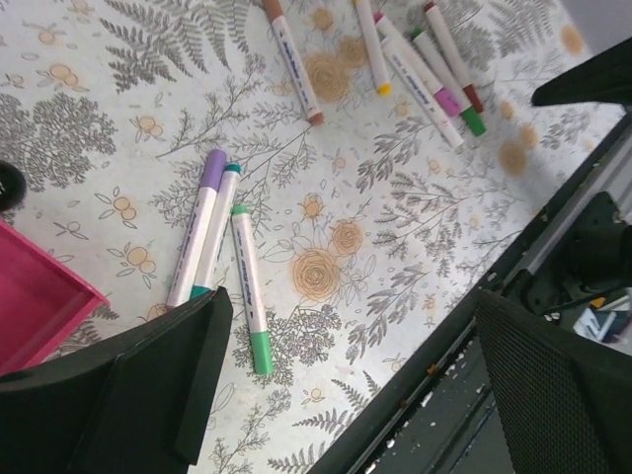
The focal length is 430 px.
Let me know the depth of the spot at (175,120). Tell me briefly.
Answer: 32.0 centimetres, roughly.
The spot at (294,212) and the spot at (93,185): distance? Tell me briefly.
Answer: Close to 13.9 centimetres.
I'd like to know the distance between the spot at (224,158) and the spot at (195,125). Answer in a sentence.
Answer: My estimate is 3.4 centimetres.
Tell me the distance between the spot at (175,120) and the spot at (151,217). Tell me briefly.
Answer: Approximately 7.4 centimetres.
